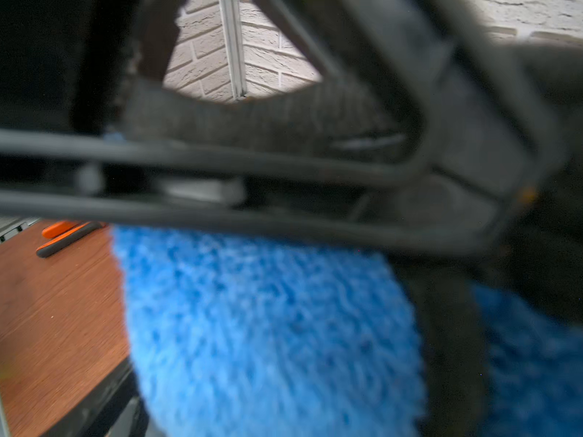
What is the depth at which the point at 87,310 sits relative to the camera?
0.312 meters

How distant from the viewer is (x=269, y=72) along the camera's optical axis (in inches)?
26.25

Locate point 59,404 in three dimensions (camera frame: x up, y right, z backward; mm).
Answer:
(-193, -258, -249)

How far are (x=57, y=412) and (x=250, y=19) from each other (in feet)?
2.564

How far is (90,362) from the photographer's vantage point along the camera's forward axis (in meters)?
0.274

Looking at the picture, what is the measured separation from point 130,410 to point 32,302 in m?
0.404

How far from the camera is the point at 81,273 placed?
344 millimetres

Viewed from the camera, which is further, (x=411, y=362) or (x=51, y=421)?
(x=51, y=421)

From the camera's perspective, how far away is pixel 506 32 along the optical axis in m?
0.355

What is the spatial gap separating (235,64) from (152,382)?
81.4cm

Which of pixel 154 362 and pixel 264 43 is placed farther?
pixel 264 43

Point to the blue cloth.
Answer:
(269, 332)

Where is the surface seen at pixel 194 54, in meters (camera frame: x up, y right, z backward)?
(0.399, -0.255, -0.609)

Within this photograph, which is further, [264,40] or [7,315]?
[264,40]

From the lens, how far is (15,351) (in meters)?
0.275

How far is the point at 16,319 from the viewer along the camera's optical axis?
300mm

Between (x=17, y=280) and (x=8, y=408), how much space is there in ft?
0.574

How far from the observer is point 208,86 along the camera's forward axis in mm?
685
